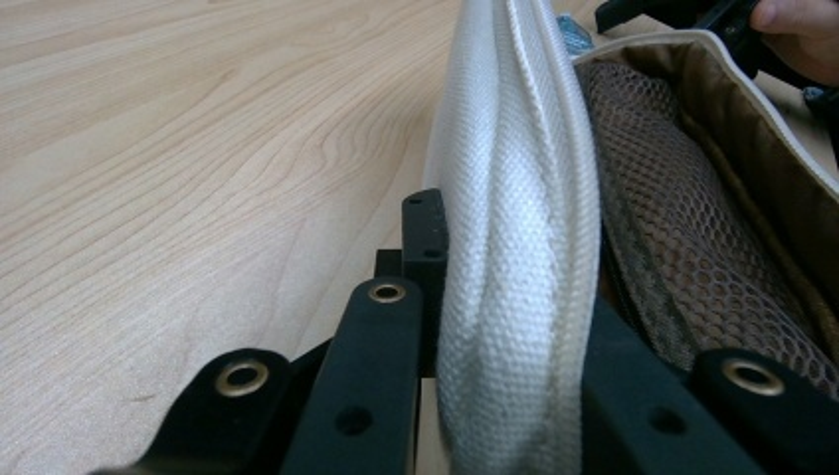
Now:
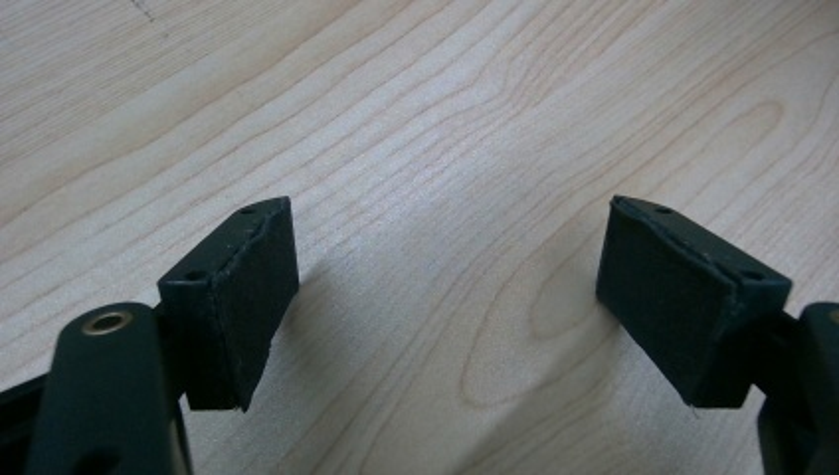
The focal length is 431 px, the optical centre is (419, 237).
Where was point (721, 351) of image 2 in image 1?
on the gripper
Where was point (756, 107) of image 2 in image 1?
out of view
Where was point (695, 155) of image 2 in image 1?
out of view
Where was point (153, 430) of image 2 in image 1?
on the gripper
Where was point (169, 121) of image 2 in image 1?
out of view
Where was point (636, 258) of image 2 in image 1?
on the gripper
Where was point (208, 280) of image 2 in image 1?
on the gripper
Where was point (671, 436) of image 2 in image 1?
out of view
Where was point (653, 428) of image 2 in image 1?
out of view
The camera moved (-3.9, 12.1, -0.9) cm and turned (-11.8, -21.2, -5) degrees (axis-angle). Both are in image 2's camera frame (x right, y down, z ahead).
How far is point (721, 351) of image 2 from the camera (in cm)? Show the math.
In image 1: it moves with the camera, so can't triangulate
Depth by eye ≈ 6.7 cm
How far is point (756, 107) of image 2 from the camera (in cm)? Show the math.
In image 1: out of view, so can't triangulate
Depth by eye ≈ 12.9 cm
